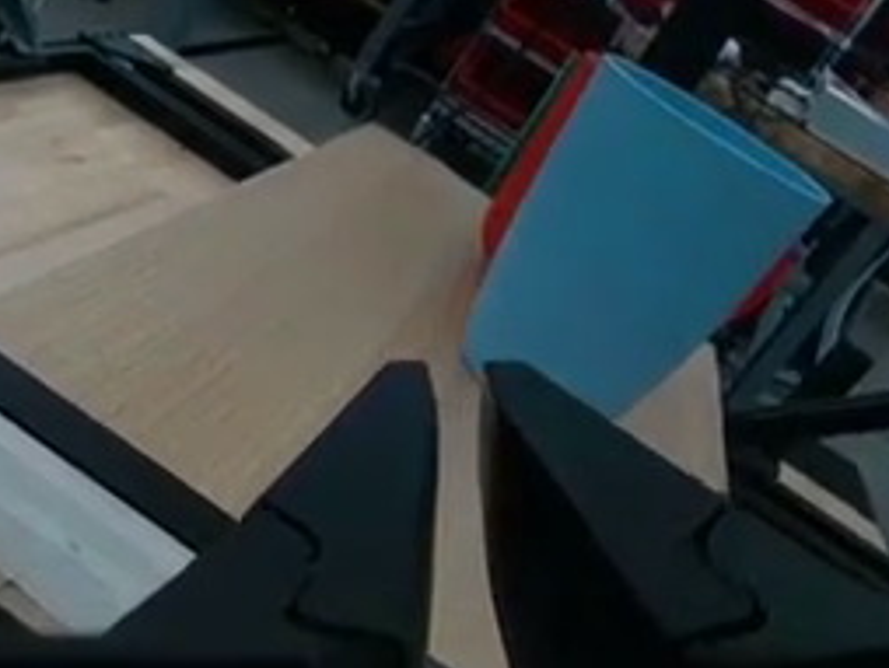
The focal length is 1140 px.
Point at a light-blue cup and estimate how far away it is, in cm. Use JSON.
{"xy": [670, 204], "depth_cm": 31.9}
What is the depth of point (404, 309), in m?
0.387
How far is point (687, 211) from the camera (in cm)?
31.8
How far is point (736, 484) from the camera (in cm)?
82.0
